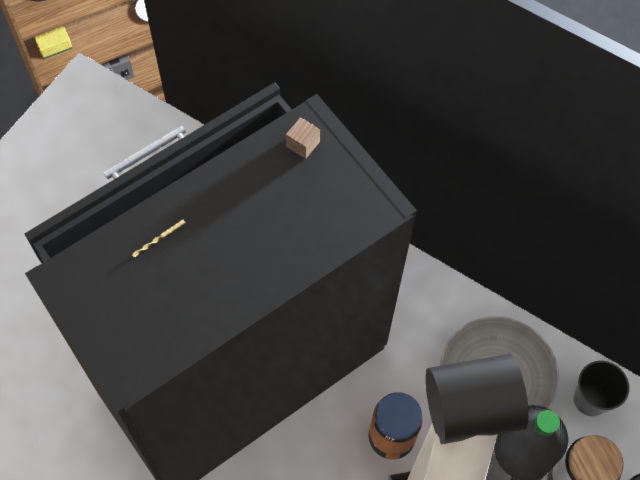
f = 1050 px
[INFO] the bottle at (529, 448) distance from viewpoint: 140 centimetres
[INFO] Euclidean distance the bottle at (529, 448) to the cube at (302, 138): 51 centimetres
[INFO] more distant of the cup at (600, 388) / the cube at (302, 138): The cup
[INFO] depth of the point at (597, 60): 147 centimetres
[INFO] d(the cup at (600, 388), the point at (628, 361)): 49 centimetres
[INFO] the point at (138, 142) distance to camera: 188 centimetres
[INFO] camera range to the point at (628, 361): 215 centimetres
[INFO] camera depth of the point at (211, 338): 121 centimetres
